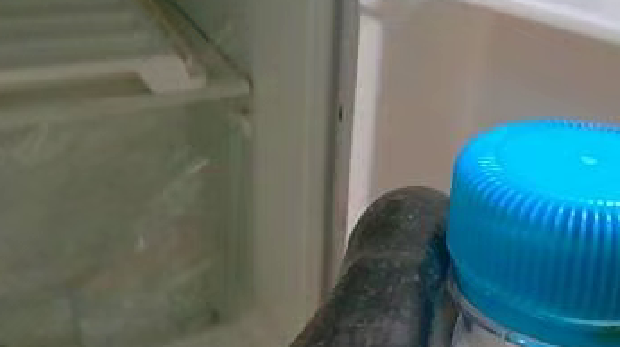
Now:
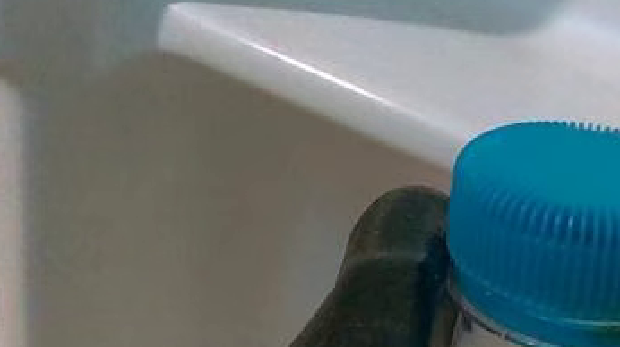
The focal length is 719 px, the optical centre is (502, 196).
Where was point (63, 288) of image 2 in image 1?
[389, 126]
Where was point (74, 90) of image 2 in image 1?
[398, 29]
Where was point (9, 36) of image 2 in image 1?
[379, 9]
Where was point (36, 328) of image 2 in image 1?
[379, 147]
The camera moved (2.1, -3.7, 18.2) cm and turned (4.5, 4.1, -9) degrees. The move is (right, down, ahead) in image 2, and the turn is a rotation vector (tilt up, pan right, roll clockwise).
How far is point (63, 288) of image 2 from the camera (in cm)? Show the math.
Same point in image 1: (389, 126)
Lens distortion: small
Without the rotation = (389, 126) rotated by (-4.5, -4.1, 9) degrees = (345, 161)
Shift in x = 345 - 63 = 282 px
Pixels from centre = 345 - 502 = -157 px
Depth = (focal length × move right - pixels from centre × move ahead) / shift = (719 × 2.1 - (-157) × 18.2) / 282 = (1509.9 - (-2857.4)) / 282 = 4367.3 / 282 = 15.5 cm
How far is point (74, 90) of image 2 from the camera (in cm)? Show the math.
Same point in image 1: (398, 29)
Lens distortion: small
Without the rotation = (398, 29) rotated by (-4.5, -4.1, 9) degrees = (370, 68)
Shift in x = 370 - 74 = 296 px
Pixels from centre = 370 - 502 = -132 px
Depth = (focal length × move right - pixels from centre × move ahead) / shift = (719 × 2.1 - (-132) × 18.2) / 296 = (1509.9 - (-2402.4)) / 296 = 3912.3 / 296 = 13.2 cm
